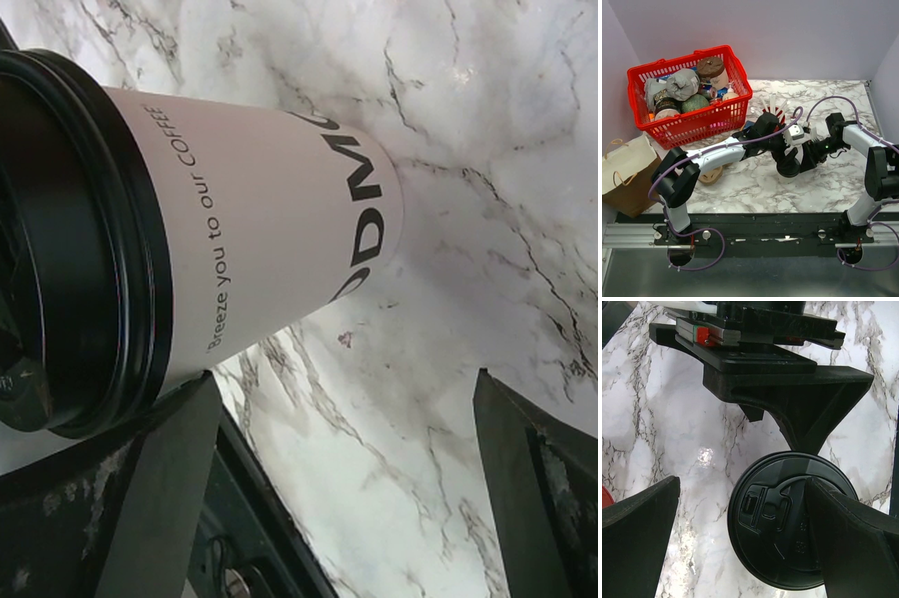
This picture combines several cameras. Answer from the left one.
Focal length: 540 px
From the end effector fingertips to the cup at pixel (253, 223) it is 5.2 centimetres.
